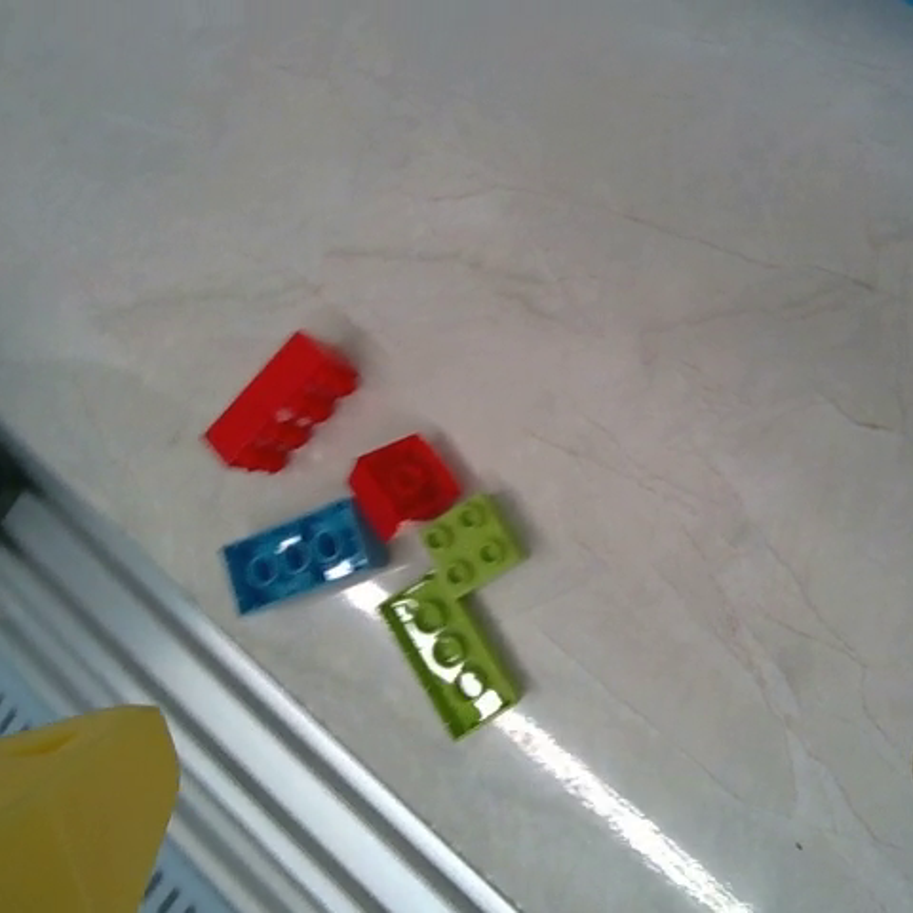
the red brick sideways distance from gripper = 10.5 cm to the left.
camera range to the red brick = 30.8 cm.
